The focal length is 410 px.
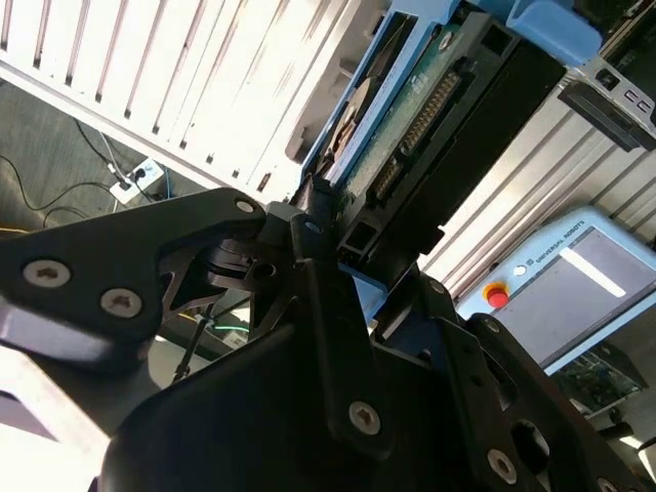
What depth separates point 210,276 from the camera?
4.23 inches

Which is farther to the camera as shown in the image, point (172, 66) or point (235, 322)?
point (235, 322)

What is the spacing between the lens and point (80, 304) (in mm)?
64

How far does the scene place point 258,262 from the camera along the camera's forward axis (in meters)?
0.112

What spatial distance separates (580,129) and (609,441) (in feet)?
7.230

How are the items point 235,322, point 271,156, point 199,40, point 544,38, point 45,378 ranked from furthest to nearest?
point 235,322, point 271,156, point 199,40, point 544,38, point 45,378

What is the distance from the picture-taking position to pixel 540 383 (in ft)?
0.332

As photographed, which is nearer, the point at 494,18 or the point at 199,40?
the point at 494,18

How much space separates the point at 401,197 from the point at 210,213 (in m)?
0.051

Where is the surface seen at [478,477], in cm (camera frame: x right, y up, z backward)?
(2.5, -3.8, -6.5)

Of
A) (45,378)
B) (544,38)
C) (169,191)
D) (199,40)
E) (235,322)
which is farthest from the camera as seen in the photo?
(235,322)

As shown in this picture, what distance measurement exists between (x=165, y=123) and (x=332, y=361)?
548mm

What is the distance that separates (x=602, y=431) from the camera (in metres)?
2.063

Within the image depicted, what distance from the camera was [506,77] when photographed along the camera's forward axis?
0.096 meters

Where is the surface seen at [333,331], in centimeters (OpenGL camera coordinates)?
(0.1, -1.7, -7.9)

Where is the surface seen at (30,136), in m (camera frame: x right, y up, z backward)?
(-1.075, 0.390, -1.461)

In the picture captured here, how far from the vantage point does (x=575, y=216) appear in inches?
20.96

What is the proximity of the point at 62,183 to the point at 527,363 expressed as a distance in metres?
1.816

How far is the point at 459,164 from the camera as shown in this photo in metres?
0.107

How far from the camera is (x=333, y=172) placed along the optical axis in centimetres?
15.5

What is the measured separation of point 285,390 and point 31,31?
617 millimetres

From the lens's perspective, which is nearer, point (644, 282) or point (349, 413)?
point (349, 413)

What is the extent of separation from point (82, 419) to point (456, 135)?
0.098 metres
